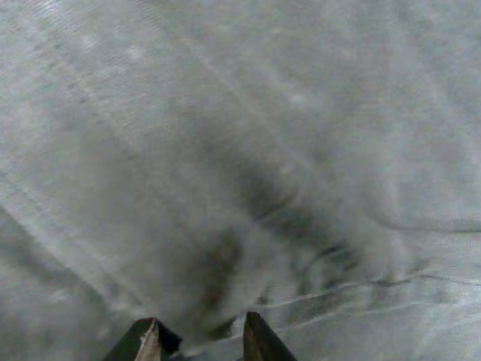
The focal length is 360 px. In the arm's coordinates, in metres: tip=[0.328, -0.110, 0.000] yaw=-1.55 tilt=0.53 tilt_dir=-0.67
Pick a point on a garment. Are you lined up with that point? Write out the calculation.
Garment: pixel (188, 162)
Spot straight below the gripper: (188, 316)
Gap right in the picture ≈ 0.001 m
Gap up in the picture ≈ 0.045 m
Picture right, in the arm's axes = (cos(yaw), sin(yaw)) = (cos(-1.55), sin(-1.55)) = (0.021, -1.000)
Picture up, in the arm's axes = (-sin(yaw), cos(yaw)) = (1.000, 0.021)
Move = gap right × picture right + gap up × picture up = 0.001 × (0.021, -1.000) + 0.045 × (1.000, 0.021) = (0.045, 0.000) m
Goal = tip + move = (0.328, -0.110) + (0.045, 0.000) = (0.373, -0.110) m
Length of the move = √(0.045² + 0.000²) = 0.045 m
Lined up (within 0.02 m)? 0.045 ≥ 0.02, so no
